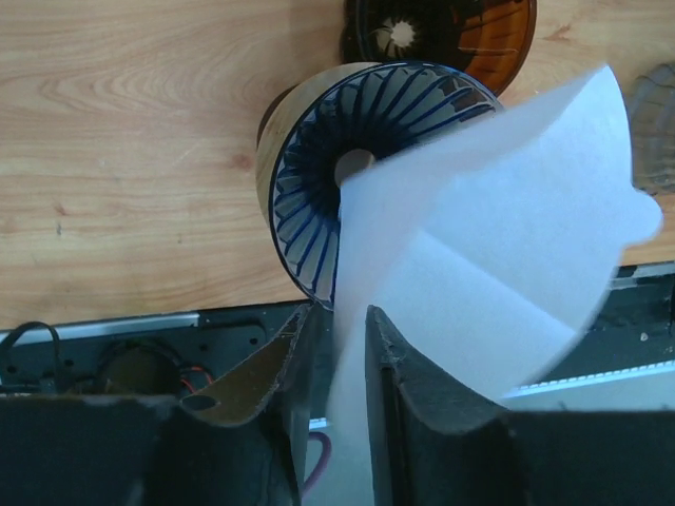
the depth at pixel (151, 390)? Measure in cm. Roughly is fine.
31 cm.
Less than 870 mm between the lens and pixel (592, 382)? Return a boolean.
True
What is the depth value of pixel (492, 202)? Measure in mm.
132 mm.
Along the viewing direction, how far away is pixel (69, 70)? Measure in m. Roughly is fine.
0.29 m.
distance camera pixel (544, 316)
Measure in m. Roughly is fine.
0.14 m.
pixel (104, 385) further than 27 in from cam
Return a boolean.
False
